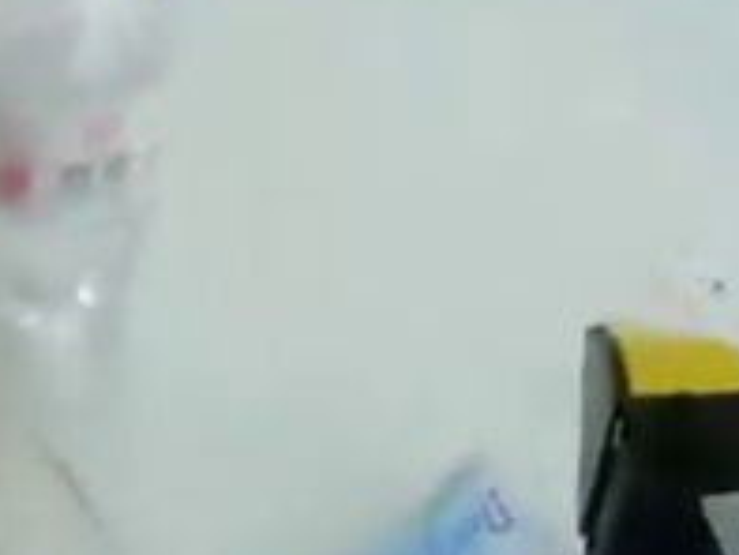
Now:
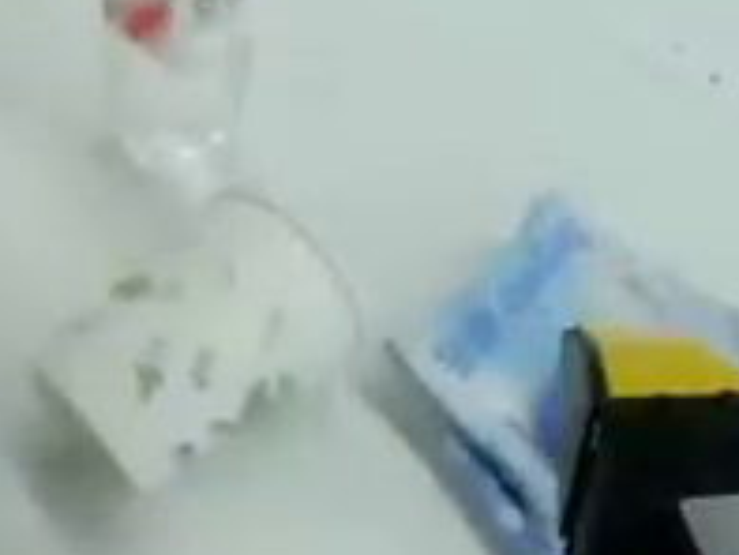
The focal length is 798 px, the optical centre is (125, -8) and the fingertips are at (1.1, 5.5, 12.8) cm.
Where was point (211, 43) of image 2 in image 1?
[87, 216]
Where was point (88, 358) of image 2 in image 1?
out of view
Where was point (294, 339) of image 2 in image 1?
out of view
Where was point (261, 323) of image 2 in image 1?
out of view
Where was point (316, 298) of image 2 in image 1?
out of view
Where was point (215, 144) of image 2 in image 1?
[96, 319]
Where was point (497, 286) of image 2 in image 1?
out of view
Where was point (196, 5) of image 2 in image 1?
[66, 178]
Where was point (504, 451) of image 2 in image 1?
out of view
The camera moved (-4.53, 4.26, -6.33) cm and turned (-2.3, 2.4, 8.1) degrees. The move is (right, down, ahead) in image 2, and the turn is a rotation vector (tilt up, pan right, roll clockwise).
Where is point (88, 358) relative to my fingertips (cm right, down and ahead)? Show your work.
In image 1: out of view, so can't triangulate
Depth by eye ~ 19.8 cm
Right of the camera ~ -1.0 cm
Down from the camera ~ 9.8 cm
From the fingertips = (right, down, depth) - fingertips = (-1.0, 9.8, 19.8) - (1.1, 5.5, 12.8) = (-2.1, 4.3, 7.0) cm
Would the fingertips close on that exact spot? no
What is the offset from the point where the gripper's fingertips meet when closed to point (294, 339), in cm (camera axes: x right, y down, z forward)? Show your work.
In image 1: out of view, so can't triangulate
Depth by eye ~ 20.2 cm
Right of the camera ~ 4.7 cm
Down from the camera ~ 9.6 cm
From the fingertips = (right, down, depth) - fingertips = (4.7, 9.6, 20.2) - (1.1, 5.5, 12.8) = (3.6, 4.1, 7.4) cm
Would the fingertips close on that exact spot? no
